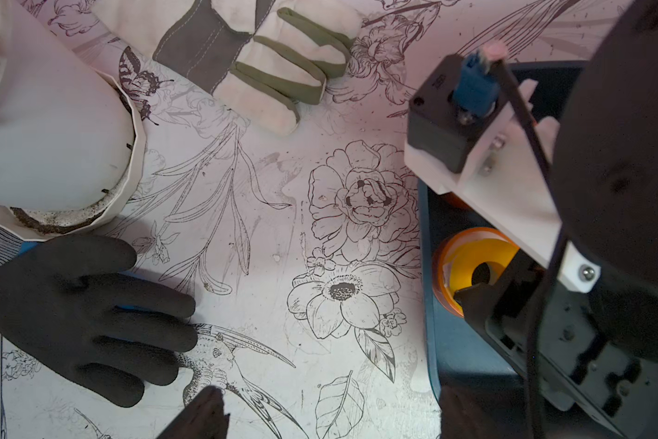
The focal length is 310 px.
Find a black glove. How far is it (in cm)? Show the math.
Position in the image: (65, 293)
Edges: (15, 257), (176, 363)
Apparent size = √((176 − 15)² + (363 − 257)²) = 193 px
Actual size ≈ 17.0 cm
Depth = focal length × actual size ÷ apparent size = 310 × 17.0 ÷ 193 = 27.3 cm
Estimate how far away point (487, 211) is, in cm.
12.7
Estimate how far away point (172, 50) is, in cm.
32.3
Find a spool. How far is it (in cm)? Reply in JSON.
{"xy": [471, 260], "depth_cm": 22.9}
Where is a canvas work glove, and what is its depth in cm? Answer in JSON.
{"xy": [257, 37], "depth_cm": 31.4}
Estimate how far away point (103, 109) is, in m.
0.271
